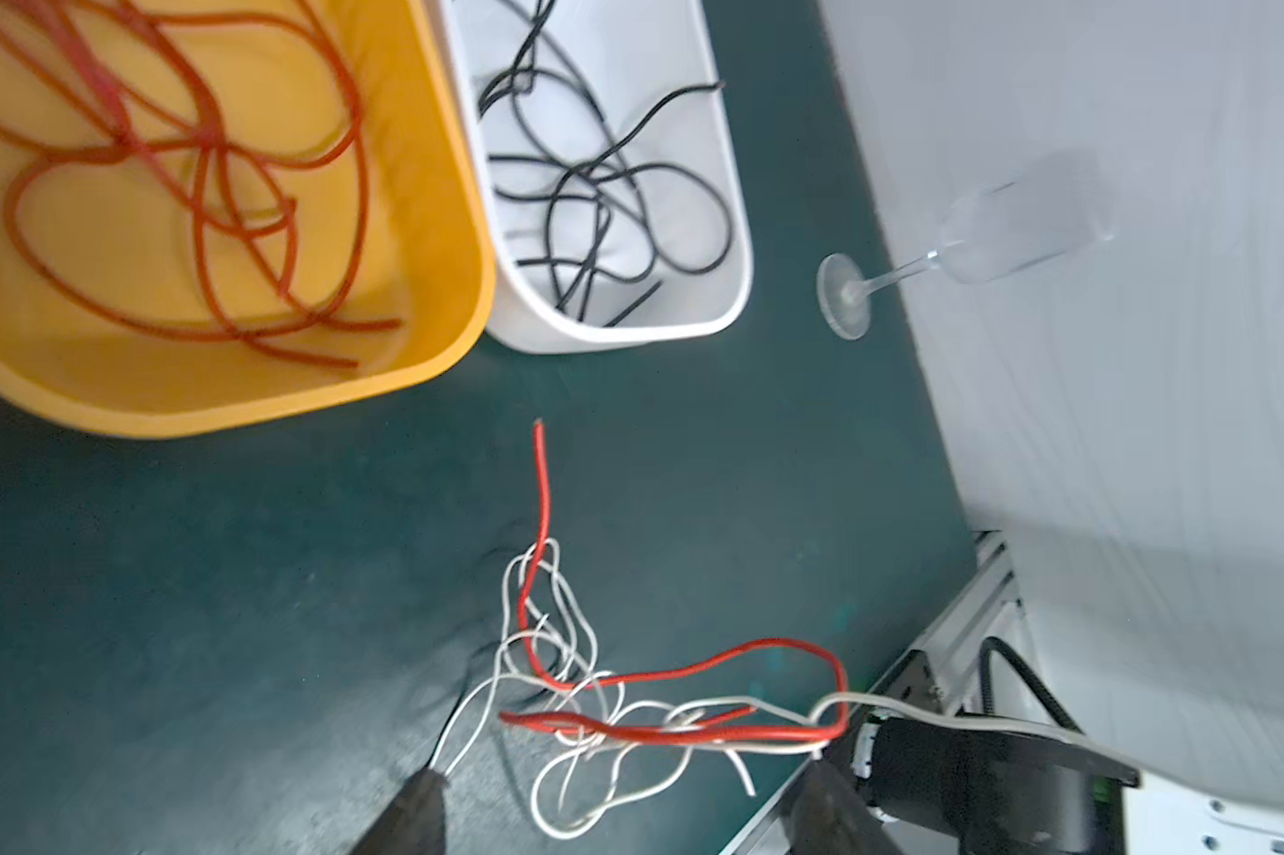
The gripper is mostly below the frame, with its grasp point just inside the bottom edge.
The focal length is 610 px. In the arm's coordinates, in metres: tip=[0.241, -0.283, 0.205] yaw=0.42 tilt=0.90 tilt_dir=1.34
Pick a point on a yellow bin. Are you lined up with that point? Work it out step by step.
Yellow bin: pixel (106, 379)
Going straight down, the gripper lands at: (332, 681)
Error right in the picture ~ -0.084 m
Error up in the picture ~ 0.100 m
Picture right, in the arm's axes = (cos(yaw), sin(yaw)) = (cos(0.42), sin(0.42)) = (0.913, 0.408)
Picture up, in the arm's axes = (-sin(yaw), cos(yaw)) = (-0.408, 0.913)
Move = error right * picture right + error up * picture up = -0.084 * (0.913, 0.408) + 0.100 * (-0.408, 0.913) = (-0.117, 0.057) m
Goal = tip + move = (0.241, -0.283) + (-0.117, 0.057) = (0.124, -0.226) m
Distance to move = sqrt((-0.117)**2 + 0.057**2) = 0.130 m
Lined up (within 0.02 m)? 0.130 >= 0.02, so no
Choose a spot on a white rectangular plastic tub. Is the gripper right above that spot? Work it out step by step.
White rectangular plastic tub: pixel (627, 20)
Going straight down, the gripper lands at: (332, 681)
Error right in the picture ~ 0.129 m
Error up in the picture ~ 0.353 m
Picture right, in the arm's axes = (cos(yaw), sin(yaw)) = (cos(0.42), sin(0.42)) = (0.913, 0.408)
Picture up, in the arm's axes = (-sin(yaw), cos(yaw)) = (-0.408, 0.913)
Move = error right * picture right + error up * picture up = 0.129 * (0.913, 0.408) + 0.353 * (-0.408, 0.913) = (-0.026, 0.375) m
Goal = tip + move = (0.241, -0.283) + (-0.026, 0.375) = (0.215, 0.092) m
Distance to move = sqrt((-0.026)**2 + 0.375**2) = 0.376 m
Lined up (within 0.02 m)? 0.376 >= 0.02, so no
